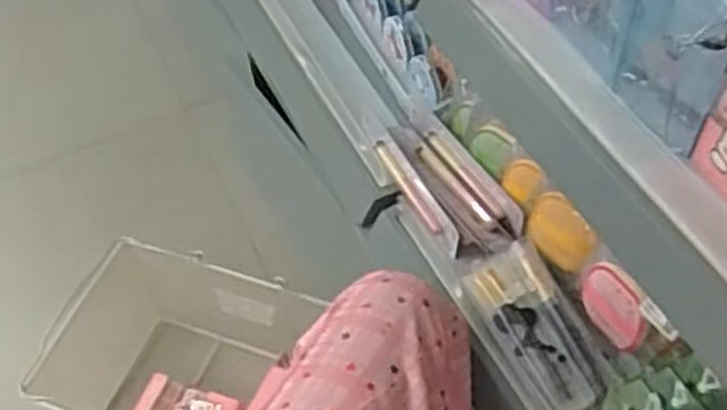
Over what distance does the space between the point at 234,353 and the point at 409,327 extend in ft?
1.934

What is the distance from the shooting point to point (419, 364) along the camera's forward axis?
25.52 inches

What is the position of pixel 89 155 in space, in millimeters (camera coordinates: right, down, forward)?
(-488, -87, 1533)

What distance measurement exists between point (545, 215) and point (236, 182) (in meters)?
0.715

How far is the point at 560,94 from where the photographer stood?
0.630 meters

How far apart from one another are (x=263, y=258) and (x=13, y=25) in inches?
37.29

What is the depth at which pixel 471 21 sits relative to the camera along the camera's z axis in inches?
26.01

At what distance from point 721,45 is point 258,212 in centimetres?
92.2

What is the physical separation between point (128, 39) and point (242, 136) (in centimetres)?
47.6

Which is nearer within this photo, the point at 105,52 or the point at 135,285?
the point at 135,285

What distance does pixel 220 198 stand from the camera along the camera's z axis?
1380mm

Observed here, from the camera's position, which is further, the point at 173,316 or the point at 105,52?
the point at 105,52

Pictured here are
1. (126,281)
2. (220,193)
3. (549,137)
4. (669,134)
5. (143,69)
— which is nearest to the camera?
(669,134)

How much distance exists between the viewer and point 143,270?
114.7 cm

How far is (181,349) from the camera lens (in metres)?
1.227

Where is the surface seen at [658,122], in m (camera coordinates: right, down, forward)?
(0.198, -0.055, 0.560)

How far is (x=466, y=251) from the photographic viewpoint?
2.620ft

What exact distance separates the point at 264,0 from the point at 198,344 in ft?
1.633

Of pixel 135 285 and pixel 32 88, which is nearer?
pixel 135 285

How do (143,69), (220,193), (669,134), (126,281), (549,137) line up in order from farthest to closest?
(143,69)
(220,193)
(126,281)
(549,137)
(669,134)

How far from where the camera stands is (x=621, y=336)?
27.51 inches

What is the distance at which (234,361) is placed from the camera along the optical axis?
1.205 m

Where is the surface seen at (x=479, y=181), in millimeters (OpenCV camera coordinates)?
(112, -23, 813)
